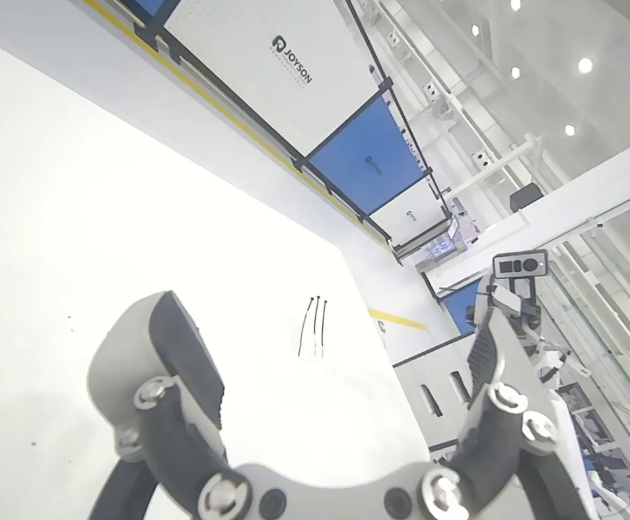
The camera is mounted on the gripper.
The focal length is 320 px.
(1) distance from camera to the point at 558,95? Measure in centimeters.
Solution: 338.2cm
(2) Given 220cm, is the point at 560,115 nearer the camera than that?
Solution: No
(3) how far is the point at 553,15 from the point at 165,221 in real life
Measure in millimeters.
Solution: 4309mm
